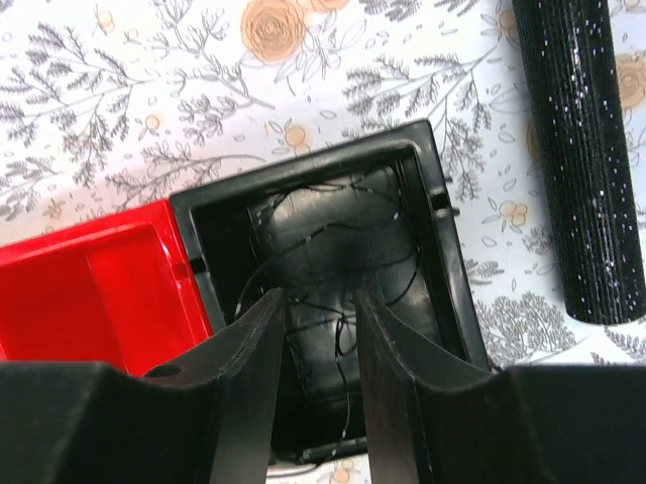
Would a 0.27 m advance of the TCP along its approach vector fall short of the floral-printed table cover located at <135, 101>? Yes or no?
No
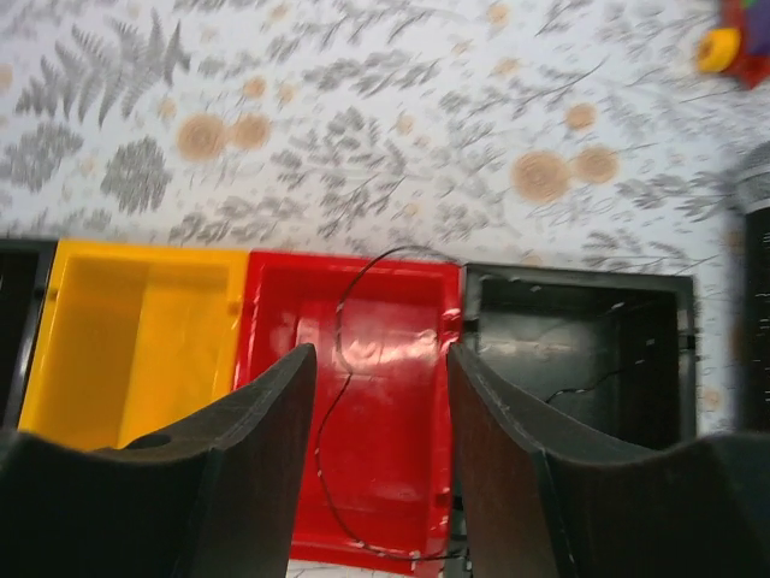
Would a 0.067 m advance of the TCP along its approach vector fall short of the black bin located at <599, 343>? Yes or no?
Yes
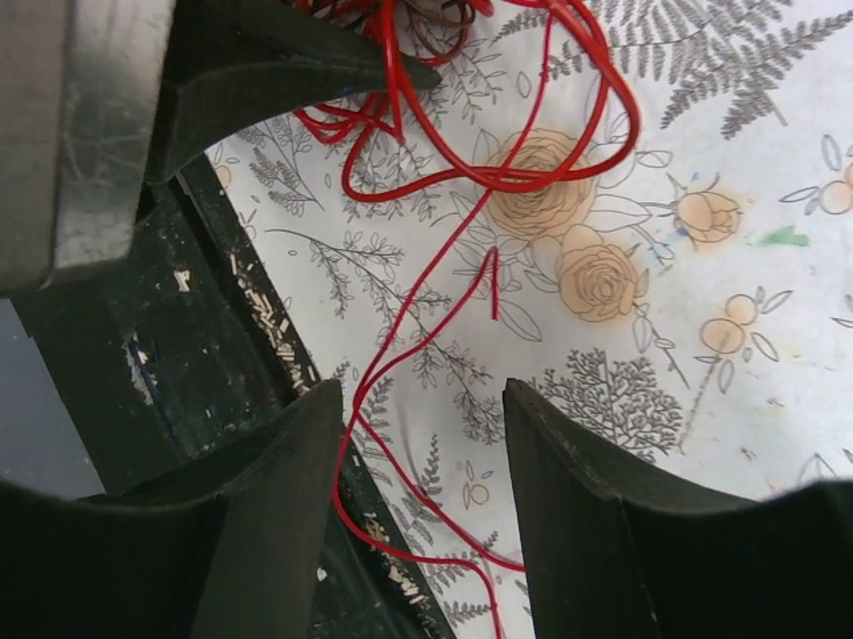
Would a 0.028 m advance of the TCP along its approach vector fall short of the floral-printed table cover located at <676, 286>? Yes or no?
Yes
